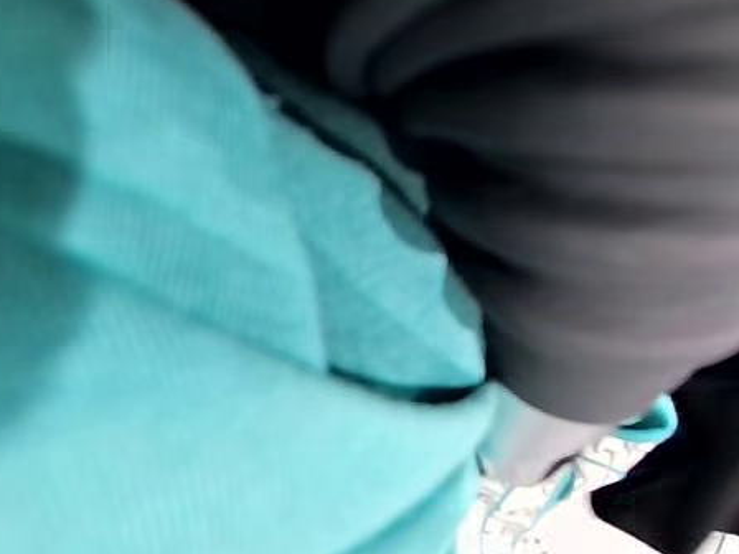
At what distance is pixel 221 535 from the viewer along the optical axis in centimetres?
8.0

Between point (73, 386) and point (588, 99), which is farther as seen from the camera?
point (588, 99)

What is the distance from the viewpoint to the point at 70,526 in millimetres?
55

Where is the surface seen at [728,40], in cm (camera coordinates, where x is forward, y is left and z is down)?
(7.5, -4.8, -3.2)

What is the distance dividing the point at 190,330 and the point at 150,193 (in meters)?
0.02

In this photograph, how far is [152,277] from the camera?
6.0cm

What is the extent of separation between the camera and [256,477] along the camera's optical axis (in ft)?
0.22

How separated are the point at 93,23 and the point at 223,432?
5.0cm

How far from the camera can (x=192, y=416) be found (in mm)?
61

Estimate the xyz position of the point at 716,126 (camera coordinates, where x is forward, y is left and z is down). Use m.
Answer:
(0.093, -0.059, -0.025)

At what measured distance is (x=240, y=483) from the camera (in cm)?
6.9

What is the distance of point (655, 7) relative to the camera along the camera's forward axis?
0.08 meters

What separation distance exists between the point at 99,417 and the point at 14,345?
0.47 inches

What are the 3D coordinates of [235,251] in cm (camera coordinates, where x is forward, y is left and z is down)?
(6.7, 1.8, -0.3)

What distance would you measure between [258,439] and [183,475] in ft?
0.04

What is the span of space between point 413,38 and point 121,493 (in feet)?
0.30

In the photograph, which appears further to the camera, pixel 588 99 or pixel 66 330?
pixel 588 99

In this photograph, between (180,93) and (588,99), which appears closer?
(180,93)

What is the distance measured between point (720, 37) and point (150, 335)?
85mm

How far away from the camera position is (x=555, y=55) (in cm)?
9.5

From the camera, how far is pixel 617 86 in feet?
0.30
